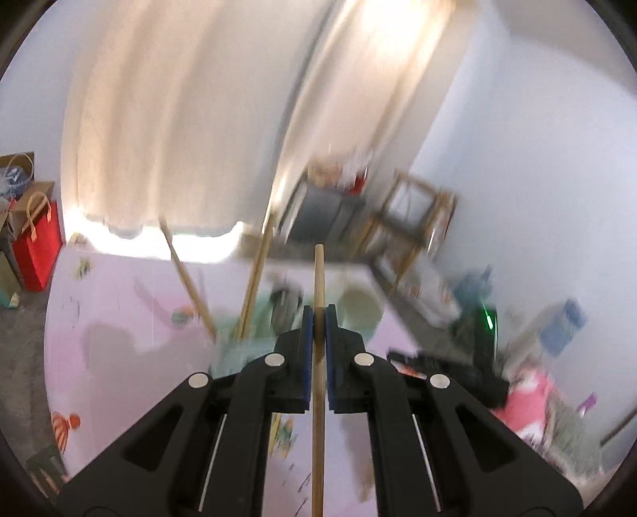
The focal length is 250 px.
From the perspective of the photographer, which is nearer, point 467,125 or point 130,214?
point 130,214

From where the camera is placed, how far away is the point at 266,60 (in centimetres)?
101.1

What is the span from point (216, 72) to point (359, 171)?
122.1 centimetres

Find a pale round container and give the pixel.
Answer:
[360, 310]

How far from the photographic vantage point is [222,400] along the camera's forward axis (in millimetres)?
63

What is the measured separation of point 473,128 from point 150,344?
7.423ft

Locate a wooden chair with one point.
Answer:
[413,222]

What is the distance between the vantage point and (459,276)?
174.4 centimetres

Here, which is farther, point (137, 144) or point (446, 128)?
point (446, 128)

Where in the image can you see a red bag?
[37,246]

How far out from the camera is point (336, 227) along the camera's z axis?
1.69 m

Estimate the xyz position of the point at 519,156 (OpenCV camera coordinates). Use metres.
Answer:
(1.475, -0.716, 1.239)

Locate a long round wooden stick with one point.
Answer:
(319, 274)

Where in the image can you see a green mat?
[238, 349]

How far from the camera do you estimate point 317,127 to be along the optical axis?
4.585ft

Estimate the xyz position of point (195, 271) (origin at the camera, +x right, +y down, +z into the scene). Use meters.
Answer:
(-0.234, 0.035, 0.424)

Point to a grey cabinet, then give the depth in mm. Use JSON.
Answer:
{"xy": [326, 215], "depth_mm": 1590}

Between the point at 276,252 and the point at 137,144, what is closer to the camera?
the point at 137,144

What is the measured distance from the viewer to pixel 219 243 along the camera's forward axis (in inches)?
55.37

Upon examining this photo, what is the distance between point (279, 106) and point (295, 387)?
1.47 meters

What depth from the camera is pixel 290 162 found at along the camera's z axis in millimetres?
1462

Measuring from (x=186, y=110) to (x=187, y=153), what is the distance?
23.6 centimetres

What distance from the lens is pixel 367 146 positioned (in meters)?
1.72
